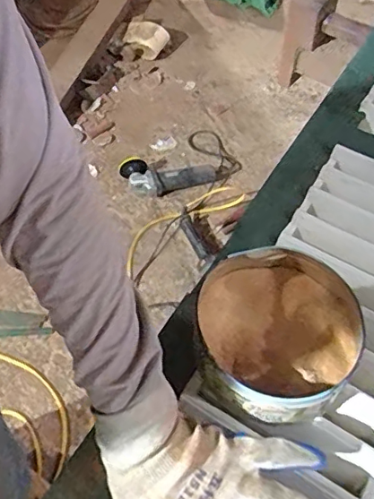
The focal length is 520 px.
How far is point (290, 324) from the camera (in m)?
0.450
